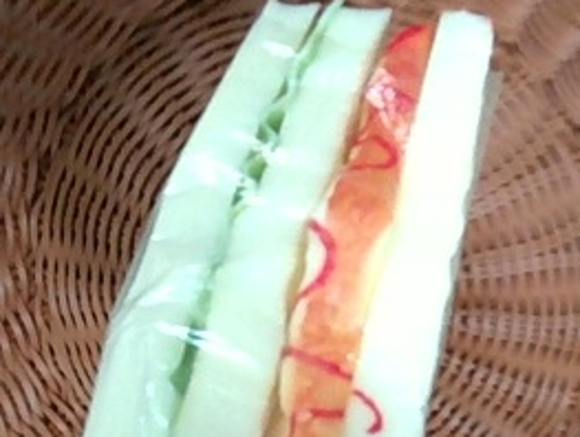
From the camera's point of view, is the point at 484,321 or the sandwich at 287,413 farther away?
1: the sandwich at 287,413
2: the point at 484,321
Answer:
2
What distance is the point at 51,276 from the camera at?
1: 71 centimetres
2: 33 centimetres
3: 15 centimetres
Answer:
2
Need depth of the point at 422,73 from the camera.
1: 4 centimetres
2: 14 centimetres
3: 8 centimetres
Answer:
2
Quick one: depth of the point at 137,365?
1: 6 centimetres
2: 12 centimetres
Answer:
2
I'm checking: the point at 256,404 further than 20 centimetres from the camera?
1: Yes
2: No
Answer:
2
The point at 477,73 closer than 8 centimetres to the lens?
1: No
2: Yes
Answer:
1
